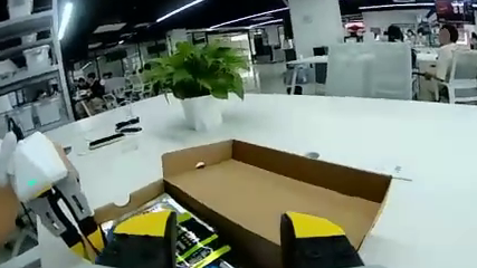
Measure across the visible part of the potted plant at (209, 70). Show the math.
Actual size ≈ 25.4 cm
Edges: (179, 99), (231, 50)
Size in the image = √((231 − 179)² + (99 − 50)²) = 71 px
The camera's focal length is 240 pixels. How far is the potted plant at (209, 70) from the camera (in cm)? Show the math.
Depth = focal length × actual size / size in the image = 240 × 25.4 / 71 = 85.9 cm
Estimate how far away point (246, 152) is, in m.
0.428
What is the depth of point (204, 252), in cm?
22.1
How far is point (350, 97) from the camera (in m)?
0.964
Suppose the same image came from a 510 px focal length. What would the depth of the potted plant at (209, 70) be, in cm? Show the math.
Depth = focal length × actual size / size in the image = 510 × 25.4 / 71 = 182.5 cm
